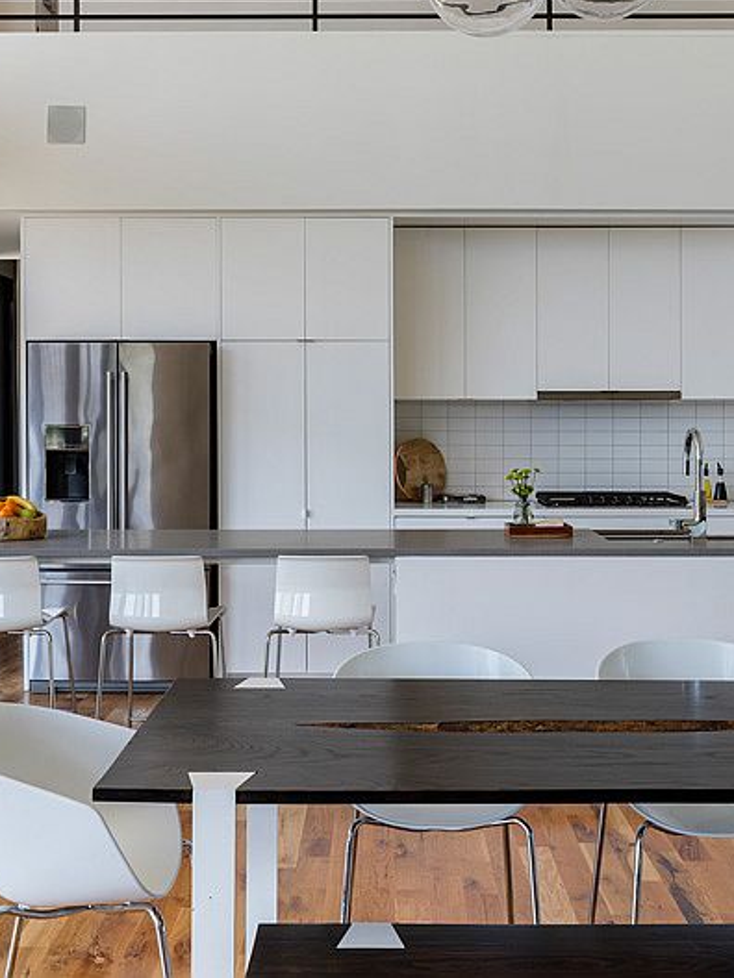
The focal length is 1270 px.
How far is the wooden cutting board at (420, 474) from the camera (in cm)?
685.5
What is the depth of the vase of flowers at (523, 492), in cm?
516.8
